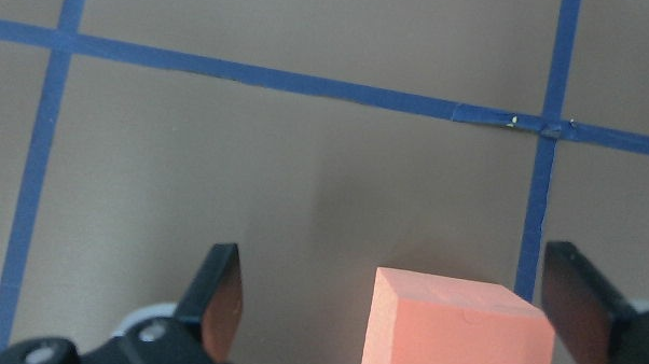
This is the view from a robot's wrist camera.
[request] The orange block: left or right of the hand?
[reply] Right.
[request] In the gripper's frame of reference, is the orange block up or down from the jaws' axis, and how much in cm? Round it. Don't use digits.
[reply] Down four centimetres.
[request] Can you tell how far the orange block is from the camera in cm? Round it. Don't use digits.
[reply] Nineteen centimetres.
